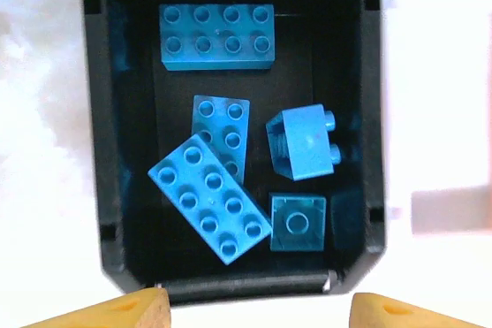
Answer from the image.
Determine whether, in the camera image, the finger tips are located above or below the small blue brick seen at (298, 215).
Below
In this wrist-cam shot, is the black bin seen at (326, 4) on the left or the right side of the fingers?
Right
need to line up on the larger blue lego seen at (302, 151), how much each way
0.7 inches right, then 0.6 inches up
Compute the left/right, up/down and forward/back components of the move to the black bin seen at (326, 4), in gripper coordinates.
1.4 inches right, then 3.0 inches up, then 5.4 inches forward
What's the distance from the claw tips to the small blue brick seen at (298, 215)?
4.4 inches
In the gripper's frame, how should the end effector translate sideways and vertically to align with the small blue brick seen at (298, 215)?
0.9 inches right, then 1.4 inches down
